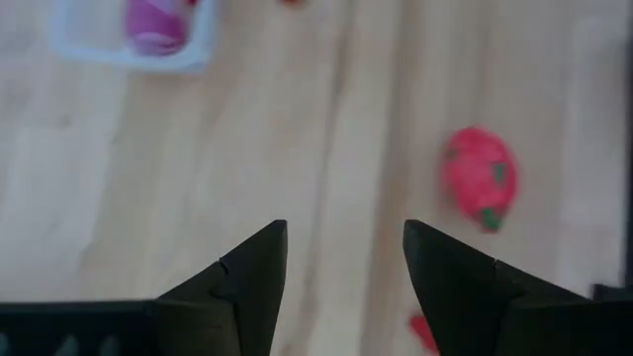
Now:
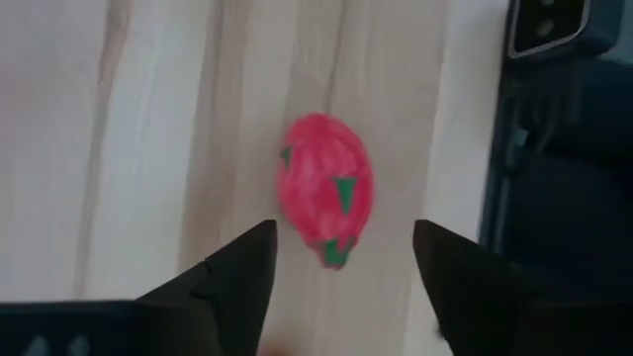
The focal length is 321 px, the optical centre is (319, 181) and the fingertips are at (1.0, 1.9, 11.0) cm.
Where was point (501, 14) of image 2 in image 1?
[622, 41]
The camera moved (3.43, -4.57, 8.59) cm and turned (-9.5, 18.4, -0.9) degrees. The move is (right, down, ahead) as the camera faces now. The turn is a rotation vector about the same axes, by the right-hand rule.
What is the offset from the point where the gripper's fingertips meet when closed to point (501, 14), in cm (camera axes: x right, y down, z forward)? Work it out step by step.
Same point in image 1: (622, 41)
Lens distortion: small
Corrected for the turn = (622, 41) rotated by (9.5, -18.4, 0.9) degrees = (485, 14)
Shift in x = 485 − 501 = -16 px
Pixels from centre = 485 − 319 = 166 px
Depth = (focal length × move right − pixels from centre × move ahead) ÷ shift = (321 × 3.43 − 166 × 8.59) ÷ (-16) = (1101.03 − 1425.94) ÷ (-16) = -324.91 ÷ (-16) = 20.3 cm
Right of the camera ≈ 11.7 cm
Down from the camera ≈ -10.6 cm
From the fingertips = (right, down, depth) − fingertips = (11.7, -10.6, 20.3) − (1.0, 1.9, 11.0) = (10.7, -12.5, 9.3) cm
Between the fingers? no
